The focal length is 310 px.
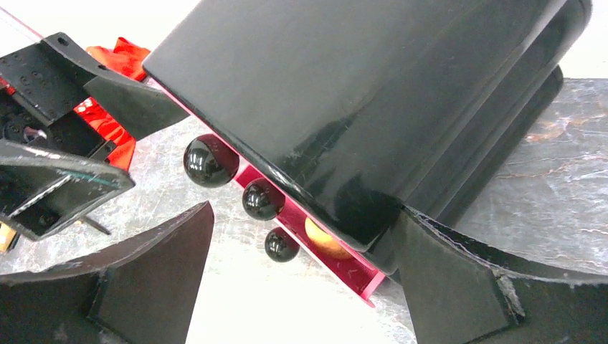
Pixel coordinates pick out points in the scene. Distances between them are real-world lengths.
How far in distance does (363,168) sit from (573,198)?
0.662 ft

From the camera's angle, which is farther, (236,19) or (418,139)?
(236,19)

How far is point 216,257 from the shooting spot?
33.5cm

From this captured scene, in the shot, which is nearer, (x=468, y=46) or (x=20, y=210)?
(x=468, y=46)

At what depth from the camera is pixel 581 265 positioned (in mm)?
206

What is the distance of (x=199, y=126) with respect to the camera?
0.449m

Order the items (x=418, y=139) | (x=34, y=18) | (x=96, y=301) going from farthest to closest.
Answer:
(x=34, y=18), (x=418, y=139), (x=96, y=301)

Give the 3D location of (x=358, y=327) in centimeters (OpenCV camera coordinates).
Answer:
(4.4, 12.4, 24.6)

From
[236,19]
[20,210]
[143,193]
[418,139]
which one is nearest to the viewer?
[418,139]

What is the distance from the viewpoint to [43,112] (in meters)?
0.224

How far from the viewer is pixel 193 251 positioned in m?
0.122

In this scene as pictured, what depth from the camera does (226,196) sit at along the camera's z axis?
367 millimetres

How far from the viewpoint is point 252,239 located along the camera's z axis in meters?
0.325

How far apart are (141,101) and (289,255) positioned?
0.175 meters

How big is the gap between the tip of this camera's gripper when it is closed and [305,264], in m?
0.155

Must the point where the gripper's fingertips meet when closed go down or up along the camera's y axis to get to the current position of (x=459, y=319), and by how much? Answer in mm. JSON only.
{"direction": "down", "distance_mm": 22}

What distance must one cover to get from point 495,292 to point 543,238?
204 millimetres

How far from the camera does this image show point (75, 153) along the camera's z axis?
0.827 feet

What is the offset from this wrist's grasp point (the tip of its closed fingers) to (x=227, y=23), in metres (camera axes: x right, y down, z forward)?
(-0.039, -0.098, 0.019)

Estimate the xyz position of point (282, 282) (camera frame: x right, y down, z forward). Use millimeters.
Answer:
(-19, 103, 290)

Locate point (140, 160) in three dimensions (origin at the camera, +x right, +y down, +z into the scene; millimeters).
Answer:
(-249, -19, 475)

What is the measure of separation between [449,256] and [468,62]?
0.271 ft

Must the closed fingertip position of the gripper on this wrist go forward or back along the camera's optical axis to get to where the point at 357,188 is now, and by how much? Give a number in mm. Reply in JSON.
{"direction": "back", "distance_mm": 28}

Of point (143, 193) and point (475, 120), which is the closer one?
point (475, 120)

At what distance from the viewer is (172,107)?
0.253 meters

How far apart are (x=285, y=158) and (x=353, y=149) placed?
0.028 meters

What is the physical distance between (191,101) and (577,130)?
0.286m
